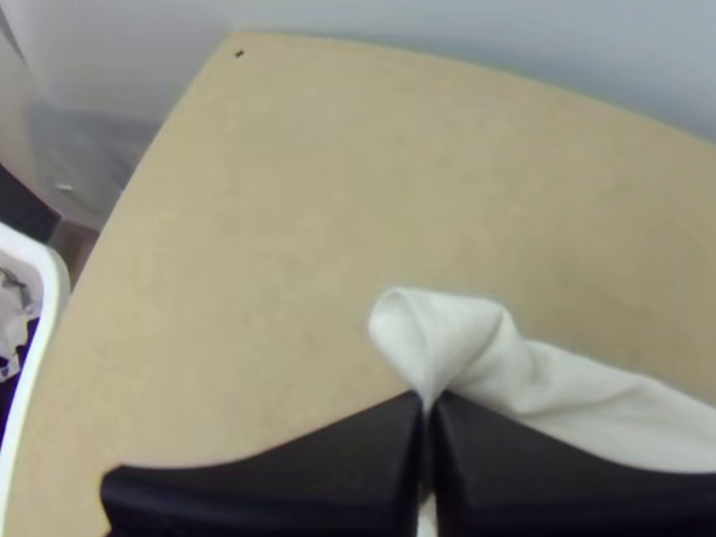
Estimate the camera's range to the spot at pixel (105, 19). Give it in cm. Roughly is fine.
37 cm
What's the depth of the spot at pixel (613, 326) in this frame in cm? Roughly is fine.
22 cm
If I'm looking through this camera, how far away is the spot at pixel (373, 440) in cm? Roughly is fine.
7 cm
